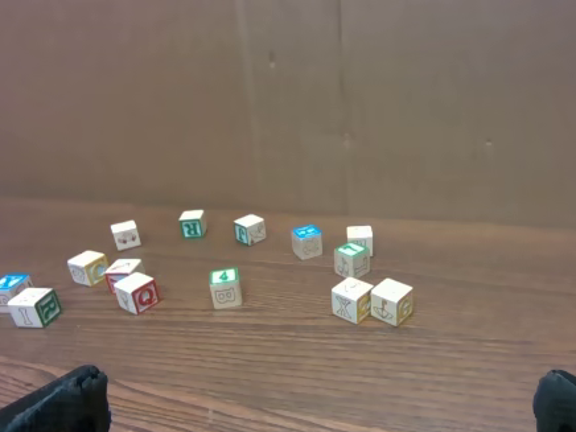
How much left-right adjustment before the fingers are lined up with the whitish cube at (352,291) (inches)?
0.7 inches to the right
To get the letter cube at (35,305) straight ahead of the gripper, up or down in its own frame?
down
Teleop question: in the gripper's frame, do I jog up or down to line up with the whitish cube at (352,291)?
down
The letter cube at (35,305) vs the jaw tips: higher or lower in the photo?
higher
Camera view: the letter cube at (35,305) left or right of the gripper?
left
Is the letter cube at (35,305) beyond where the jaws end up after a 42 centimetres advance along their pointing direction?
no
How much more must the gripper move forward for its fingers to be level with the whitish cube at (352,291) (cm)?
27.7 centimetres
